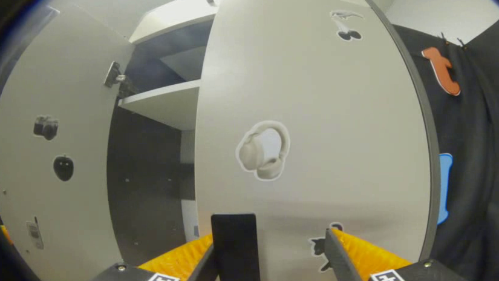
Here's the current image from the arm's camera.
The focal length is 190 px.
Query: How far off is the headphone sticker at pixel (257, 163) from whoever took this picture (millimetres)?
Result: Along the camera's viewing axis, the headphone sticker at pixel (257, 163) is 178 mm out.
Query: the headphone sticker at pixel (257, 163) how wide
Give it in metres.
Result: The real-world width of the headphone sticker at pixel (257, 163) is close to 0.046 m.
